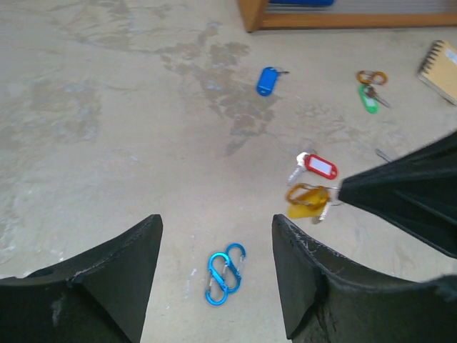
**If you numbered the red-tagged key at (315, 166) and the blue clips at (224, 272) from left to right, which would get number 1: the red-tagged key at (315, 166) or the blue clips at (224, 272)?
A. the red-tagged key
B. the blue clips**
B. the blue clips

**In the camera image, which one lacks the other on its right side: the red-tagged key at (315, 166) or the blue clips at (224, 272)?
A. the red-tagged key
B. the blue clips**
A. the red-tagged key

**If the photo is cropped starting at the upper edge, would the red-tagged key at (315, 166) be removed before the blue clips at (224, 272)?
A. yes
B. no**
A. yes

